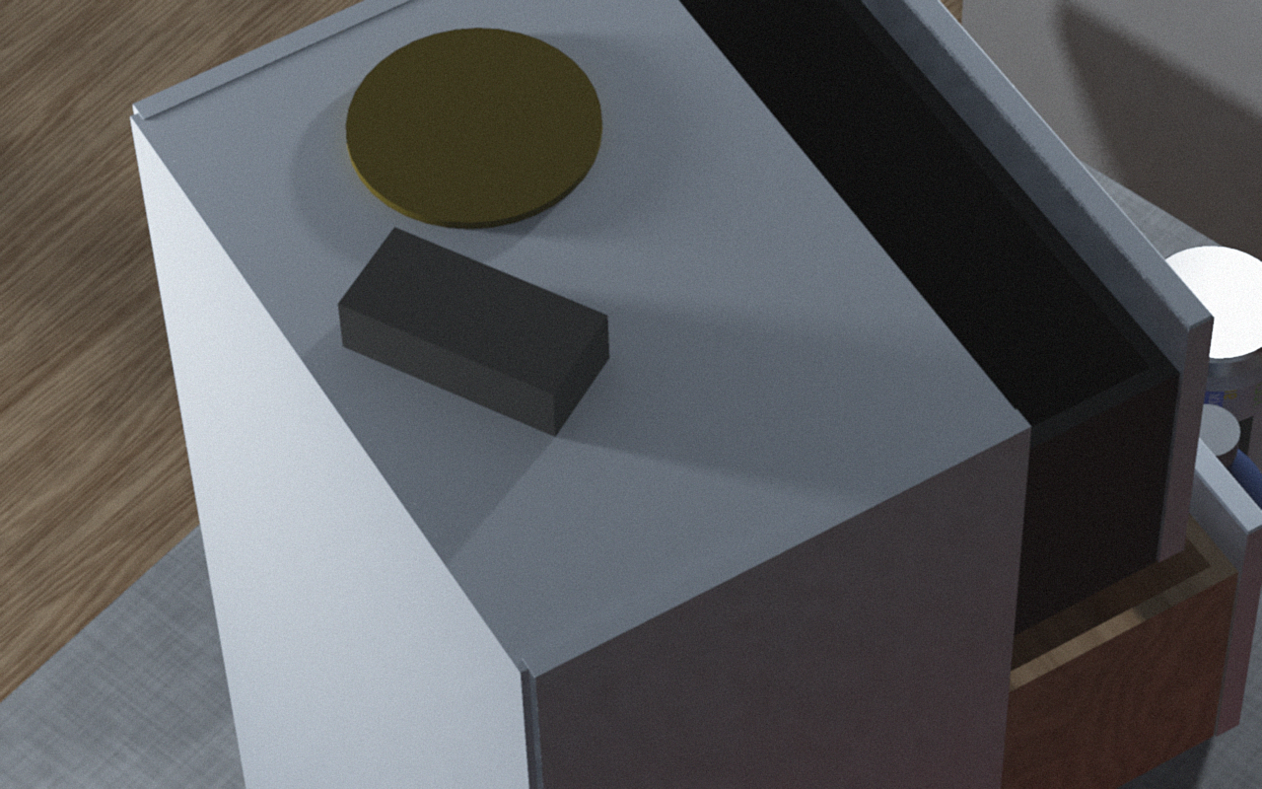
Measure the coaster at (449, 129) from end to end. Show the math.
True size ≈ 9.8 cm
Opposite edges: (346, 137), (601, 119)
Size in pixels = sqrt((601 - 346)^2 + (137 - 119)^2) = 256 px
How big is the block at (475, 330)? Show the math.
True size ≈ 9.5 cm
Opposite edges: (356, 280), (593, 381)
Size in pixels = sqrt((593 - 356)^2 + (381 - 280)^2) = 258 px
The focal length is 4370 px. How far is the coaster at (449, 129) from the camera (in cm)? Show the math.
Distance = focal length * true size / size in pixels = 4370 * 9.8 / 256 = 167.3 cm
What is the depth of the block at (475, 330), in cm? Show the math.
Distance = focal length * true size / size in pixels = 4370 * 9.5 / 258 = 160.9 cm
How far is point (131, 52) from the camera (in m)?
3.405
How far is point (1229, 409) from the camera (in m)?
2.096
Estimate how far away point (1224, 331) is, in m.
2.080
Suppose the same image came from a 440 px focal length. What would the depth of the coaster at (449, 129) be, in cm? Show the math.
Distance = focal length * true size / size in pixels = 440 * 9.8 / 256 = 16.8 cm
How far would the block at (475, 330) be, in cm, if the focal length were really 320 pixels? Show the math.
Distance = focal length * true size / size in pixels = 320 * 9.5 / 258 = 11.8 cm
